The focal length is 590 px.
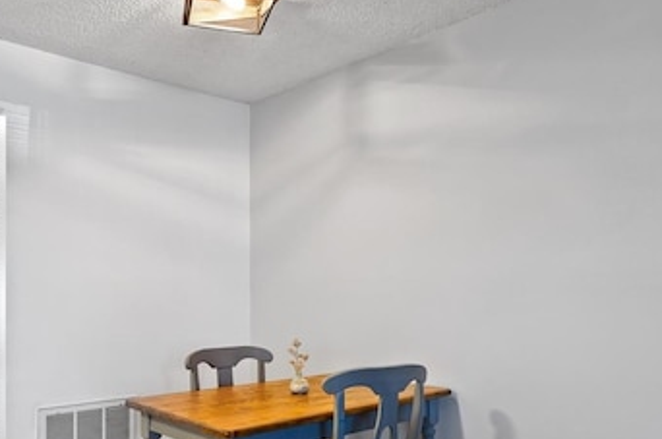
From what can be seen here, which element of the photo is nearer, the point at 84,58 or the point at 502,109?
the point at 502,109

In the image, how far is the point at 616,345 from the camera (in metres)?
2.19

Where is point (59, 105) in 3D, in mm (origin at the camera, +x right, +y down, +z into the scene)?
(-1390, -571, 3024)

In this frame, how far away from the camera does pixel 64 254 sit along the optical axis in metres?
2.96

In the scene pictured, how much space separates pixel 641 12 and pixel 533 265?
0.98 meters

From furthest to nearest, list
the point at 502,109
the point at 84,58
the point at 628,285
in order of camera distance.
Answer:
1. the point at 84,58
2. the point at 502,109
3. the point at 628,285

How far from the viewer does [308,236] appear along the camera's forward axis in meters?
3.41

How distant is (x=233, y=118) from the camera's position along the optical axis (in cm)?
382

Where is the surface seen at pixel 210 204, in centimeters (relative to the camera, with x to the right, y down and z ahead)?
(-75, -8, 362)

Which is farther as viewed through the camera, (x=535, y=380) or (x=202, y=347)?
(x=202, y=347)

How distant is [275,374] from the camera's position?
137 inches

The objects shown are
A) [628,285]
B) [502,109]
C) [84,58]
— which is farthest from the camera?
[84,58]

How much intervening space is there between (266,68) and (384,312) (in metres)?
1.45

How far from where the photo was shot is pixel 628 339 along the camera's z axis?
2161 mm

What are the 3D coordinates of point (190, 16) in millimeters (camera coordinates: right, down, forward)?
(-539, -758, 2325)

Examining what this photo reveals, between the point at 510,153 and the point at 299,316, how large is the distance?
4.97 feet

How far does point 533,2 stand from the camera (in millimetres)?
2587

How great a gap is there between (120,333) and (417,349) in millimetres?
1594

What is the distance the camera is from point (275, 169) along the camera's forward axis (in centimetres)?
368

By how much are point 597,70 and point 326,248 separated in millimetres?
1556

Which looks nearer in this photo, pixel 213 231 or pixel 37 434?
pixel 37 434

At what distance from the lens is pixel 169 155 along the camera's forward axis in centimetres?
346

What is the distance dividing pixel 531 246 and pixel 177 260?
6.47 feet
